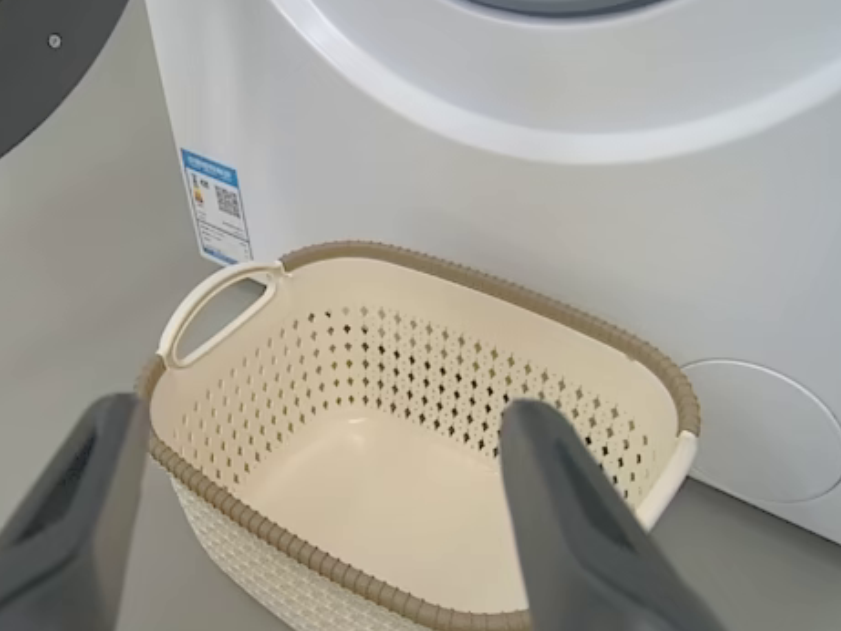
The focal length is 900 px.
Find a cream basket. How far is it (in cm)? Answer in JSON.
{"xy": [323, 416], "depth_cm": 63.7}
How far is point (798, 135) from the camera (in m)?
0.405
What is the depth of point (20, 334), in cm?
75.7
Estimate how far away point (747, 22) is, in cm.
40.9
